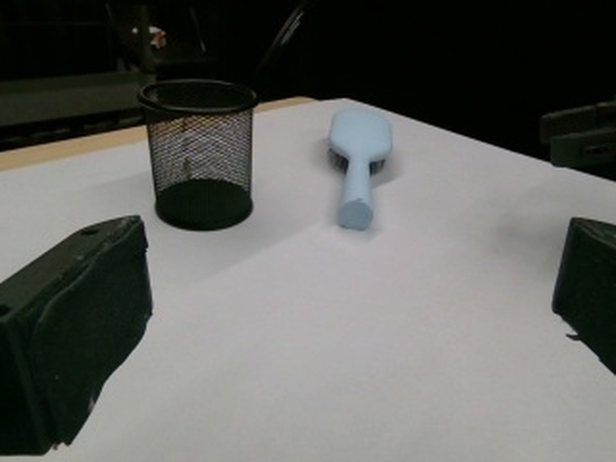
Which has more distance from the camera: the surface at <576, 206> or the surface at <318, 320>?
The surface at <576, 206>.
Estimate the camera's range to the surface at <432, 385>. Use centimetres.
23.1 cm.
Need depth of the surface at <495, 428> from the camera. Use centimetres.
21.1 cm.
